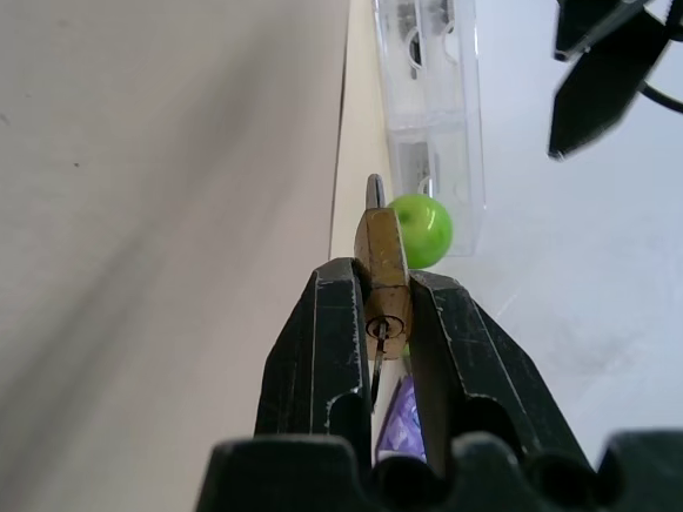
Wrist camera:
Going straight from pixel (348, 122) to the brass padlock at (386, 277) covers 12.6 in.
The brass padlock at (386, 277) sits deeper in the scene than pixel (281, 432), by 1.3 in.
The depth of pixel (92, 296) minus the depth of pixel (356, 366) comes out to 3.1 in.
A string stretched from pixel (92, 296) to pixel (469, 304) would measure 4.7 in.
Of pixel (269, 68) and pixel (469, 304), the one nearer the lens is pixel (469, 304).
The additional distance from the camera to pixel (658, 317), beyond pixel (348, 122), is 7.8 in.
The distance from pixel (281, 432) to pixel (356, 366) is 0.5 in.
